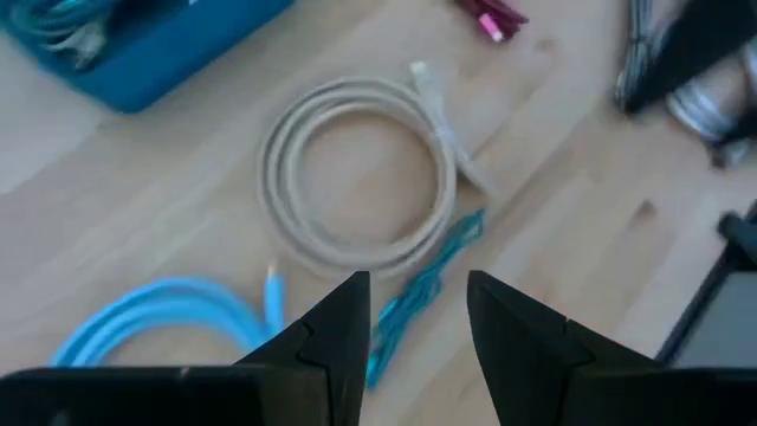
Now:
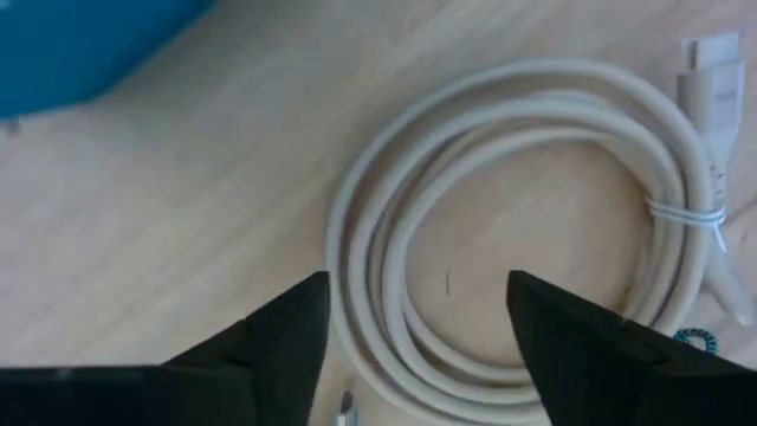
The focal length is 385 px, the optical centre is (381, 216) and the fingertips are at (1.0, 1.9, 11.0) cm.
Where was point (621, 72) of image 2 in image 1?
[383, 79]
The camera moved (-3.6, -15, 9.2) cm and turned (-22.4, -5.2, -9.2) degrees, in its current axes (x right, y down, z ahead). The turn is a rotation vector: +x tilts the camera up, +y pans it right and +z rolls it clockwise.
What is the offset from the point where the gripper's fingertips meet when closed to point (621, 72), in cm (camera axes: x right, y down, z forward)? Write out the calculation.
Match in image 1: (383, 79)
Lens distortion: small
Corrected for the turn = (383, 79) rotated by (22.4, 5.2, 9.2) degrees = (466, -126)
Parallax in y = -126 - 72 = -198 px
Pixels from centre = -126 - 216 = -342 px
Depth = (focal length * move down - pixels from centre * move ahead) / parallax = (385 * (-15) - (-342) * 9.2) / (-198) = (-5775 - (-3146.4)) / (-198) = -2628.6 / (-198) = 13.3 cm
Right of the camera: about 8.4 cm
Down from the camera: about -5.1 cm
From the fingertips = (right, down, depth) - fingertips = (8.4, -5.1, 13.3) - (1.0, 1.9, 11.0) = (7.4, -7.0, 2.3) cm
Would closing now pinch that exact spot? no
